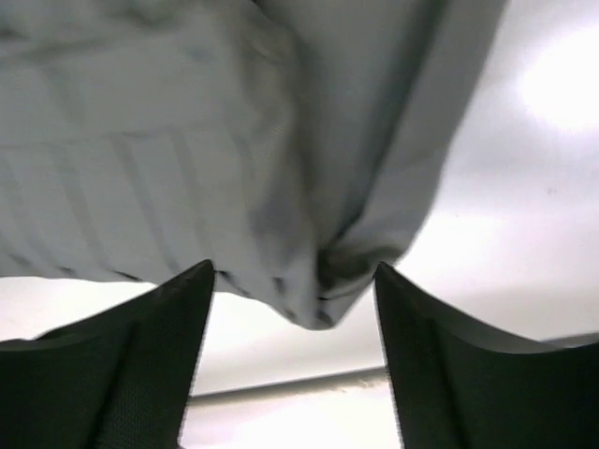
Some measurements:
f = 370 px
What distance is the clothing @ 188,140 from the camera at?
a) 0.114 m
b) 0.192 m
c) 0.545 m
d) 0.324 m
b
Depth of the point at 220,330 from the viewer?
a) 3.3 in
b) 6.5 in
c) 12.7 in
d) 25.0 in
c
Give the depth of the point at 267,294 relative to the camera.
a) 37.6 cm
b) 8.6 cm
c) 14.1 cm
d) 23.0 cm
d
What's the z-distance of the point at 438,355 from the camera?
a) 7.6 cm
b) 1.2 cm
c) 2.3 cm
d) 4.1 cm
a
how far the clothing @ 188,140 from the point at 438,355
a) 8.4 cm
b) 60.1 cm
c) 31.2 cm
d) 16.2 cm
d
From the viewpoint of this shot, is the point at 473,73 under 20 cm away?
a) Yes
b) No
a
